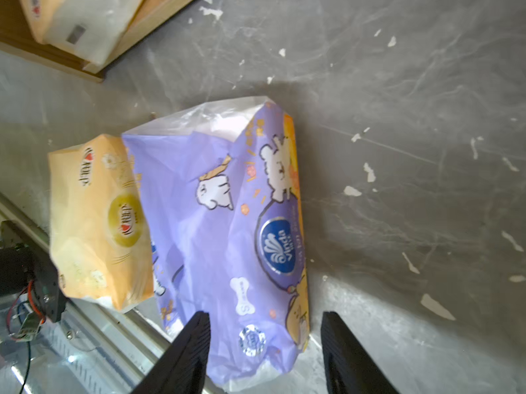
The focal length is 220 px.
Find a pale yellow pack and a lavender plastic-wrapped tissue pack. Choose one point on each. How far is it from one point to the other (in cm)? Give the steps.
Pale yellow pack: pixel (100, 236), depth ≈ 16.3 cm
Lavender plastic-wrapped tissue pack: pixel (213, 157), depth ≈ 12.0 cm
Offset in the image plane ≈ 10.3 cm
Depth offset = 16.3 - 12.0 = 4.3 cm
Straight-line distance = √(offset in the image plane² + depth offset²) = √(10.3² + 4.3²) = 11.2 cm
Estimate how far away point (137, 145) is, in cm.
14.0
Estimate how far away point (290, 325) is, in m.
0.116
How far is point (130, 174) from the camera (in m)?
0.175
